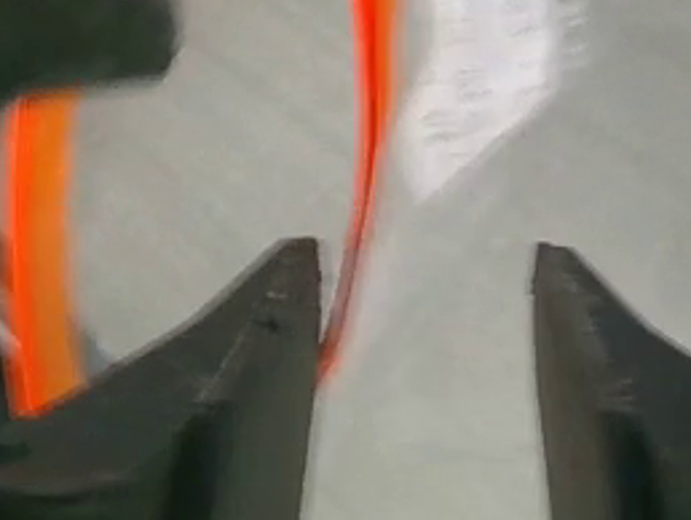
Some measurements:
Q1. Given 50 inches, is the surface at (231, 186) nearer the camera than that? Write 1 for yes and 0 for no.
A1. 1

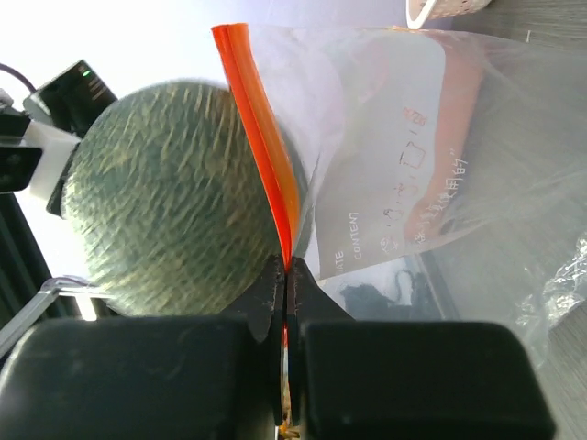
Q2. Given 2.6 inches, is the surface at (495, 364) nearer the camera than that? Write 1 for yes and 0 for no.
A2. 1

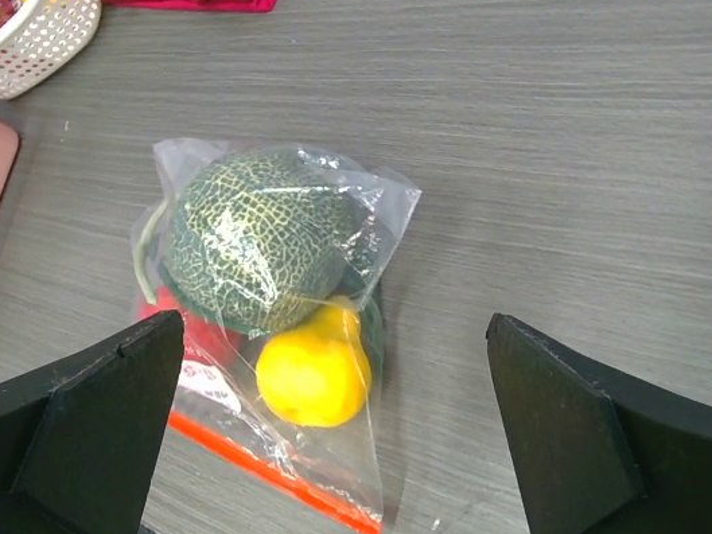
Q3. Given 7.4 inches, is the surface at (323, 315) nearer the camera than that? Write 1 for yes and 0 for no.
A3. 0

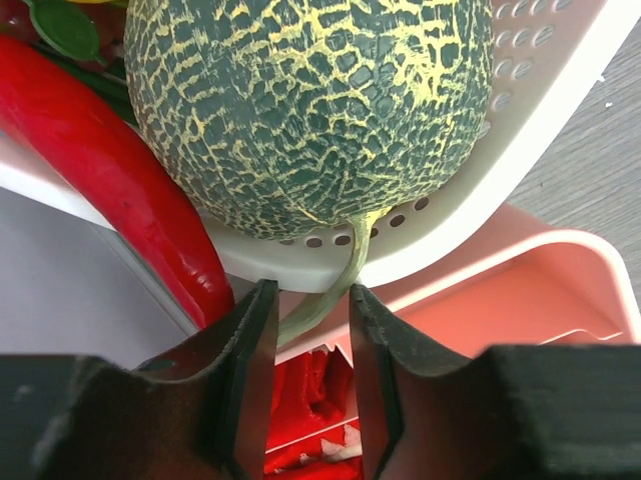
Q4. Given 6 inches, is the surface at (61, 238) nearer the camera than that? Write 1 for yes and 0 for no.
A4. 0

